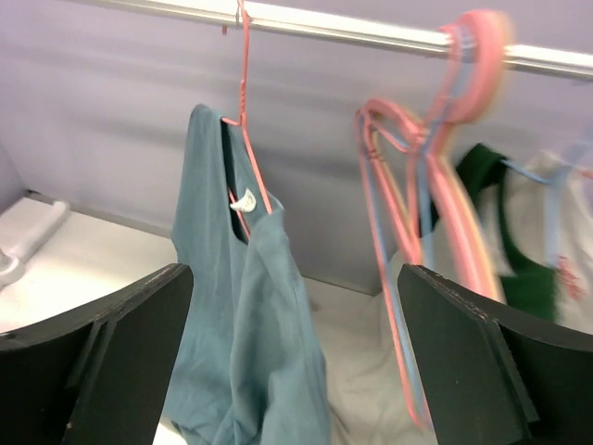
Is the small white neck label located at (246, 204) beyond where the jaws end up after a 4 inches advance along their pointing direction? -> yes
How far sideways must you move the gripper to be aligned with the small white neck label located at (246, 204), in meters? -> left: 0.052 meters
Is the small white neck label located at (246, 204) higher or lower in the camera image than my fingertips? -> higher
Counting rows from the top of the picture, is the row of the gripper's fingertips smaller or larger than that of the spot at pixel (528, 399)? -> smaller
